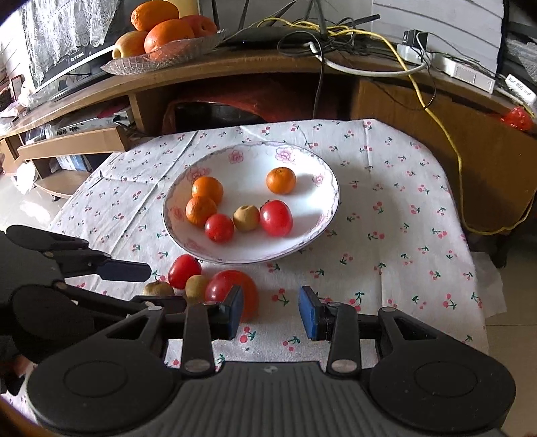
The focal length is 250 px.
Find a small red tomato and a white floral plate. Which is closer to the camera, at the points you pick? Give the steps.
Small red tomato: at (277, 219), depth ≈ 22.9 cm
White floral plate: at (241, 167), depth ≈ 31.0 cm
Comparison: 22.9 < 31.0
Closer to the camera: small red tomato
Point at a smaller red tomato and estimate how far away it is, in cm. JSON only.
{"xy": [185, 266], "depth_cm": 21.1}
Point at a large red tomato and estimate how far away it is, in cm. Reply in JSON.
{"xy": [222, 281], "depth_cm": 18.1}
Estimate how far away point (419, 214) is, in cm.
24.9
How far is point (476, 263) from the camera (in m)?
0.490
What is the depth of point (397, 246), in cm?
22.8
